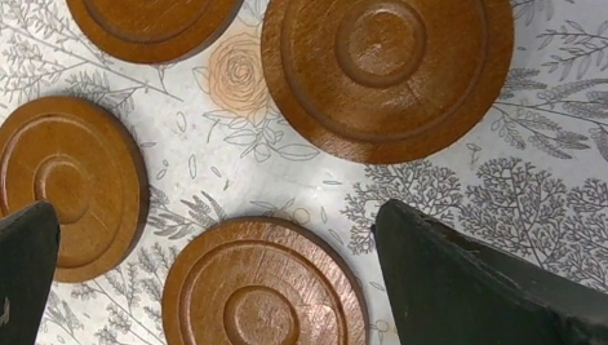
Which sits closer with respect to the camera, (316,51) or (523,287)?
(523,287)

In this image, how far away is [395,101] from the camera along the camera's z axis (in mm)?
259

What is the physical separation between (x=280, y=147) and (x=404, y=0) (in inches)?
3.56

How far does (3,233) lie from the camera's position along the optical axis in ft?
0.35

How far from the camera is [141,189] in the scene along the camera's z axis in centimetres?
29.5

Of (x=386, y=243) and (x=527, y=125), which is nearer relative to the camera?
(x=386, y=243)

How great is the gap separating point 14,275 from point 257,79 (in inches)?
7.39

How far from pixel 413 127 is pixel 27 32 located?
0.23m

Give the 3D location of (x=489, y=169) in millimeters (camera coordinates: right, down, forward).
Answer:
(81, -2, 263)

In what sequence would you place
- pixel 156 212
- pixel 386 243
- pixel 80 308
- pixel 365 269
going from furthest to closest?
pixel 80 308
pixel 156 212
pixel 365 269
pixel 386 243

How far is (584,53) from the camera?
248 mm

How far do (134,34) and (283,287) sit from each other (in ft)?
0.50

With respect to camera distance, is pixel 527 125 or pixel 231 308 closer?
pixel 527 125

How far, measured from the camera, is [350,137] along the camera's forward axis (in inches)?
10.49

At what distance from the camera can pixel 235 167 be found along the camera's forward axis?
0.953 feet

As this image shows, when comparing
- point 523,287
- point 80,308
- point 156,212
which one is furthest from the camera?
point 80,308

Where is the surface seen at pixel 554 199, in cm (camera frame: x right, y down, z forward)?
(10.6, 1.1, 25.9)

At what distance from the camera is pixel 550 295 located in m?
0.09

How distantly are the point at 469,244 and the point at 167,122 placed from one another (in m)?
0.21

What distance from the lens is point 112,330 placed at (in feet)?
1.06

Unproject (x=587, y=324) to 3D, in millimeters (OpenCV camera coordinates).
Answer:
(33, 18, 72)

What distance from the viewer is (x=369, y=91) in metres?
0.26

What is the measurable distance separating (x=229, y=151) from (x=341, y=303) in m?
0.09
